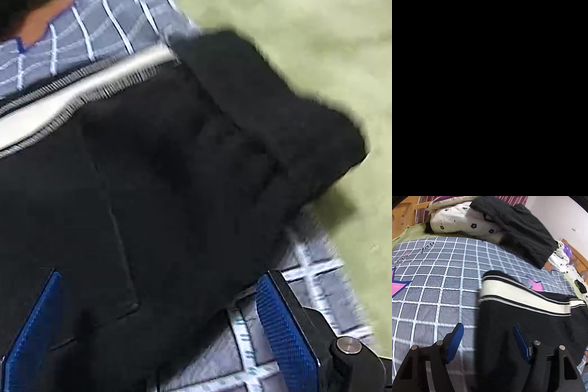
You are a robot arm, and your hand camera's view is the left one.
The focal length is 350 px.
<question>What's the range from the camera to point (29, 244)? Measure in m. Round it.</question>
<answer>0.17 meters</answer>
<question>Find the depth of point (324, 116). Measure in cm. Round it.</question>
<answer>16 centimeters</answer>
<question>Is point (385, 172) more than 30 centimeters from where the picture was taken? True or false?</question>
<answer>false</answer>
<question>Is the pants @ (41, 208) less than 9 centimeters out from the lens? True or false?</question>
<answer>false</answer>
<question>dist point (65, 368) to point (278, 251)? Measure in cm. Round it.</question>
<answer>11 centimeters</answer>
